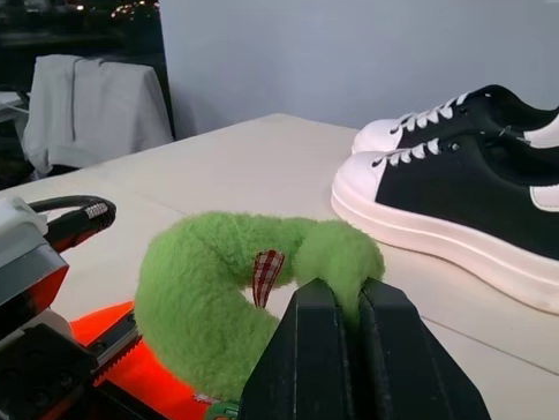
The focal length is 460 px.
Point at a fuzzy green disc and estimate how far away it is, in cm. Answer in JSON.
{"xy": [221, 291], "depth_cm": 10.3}
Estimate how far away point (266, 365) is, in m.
0.071
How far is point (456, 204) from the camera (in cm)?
35.6
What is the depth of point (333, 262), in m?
0.101
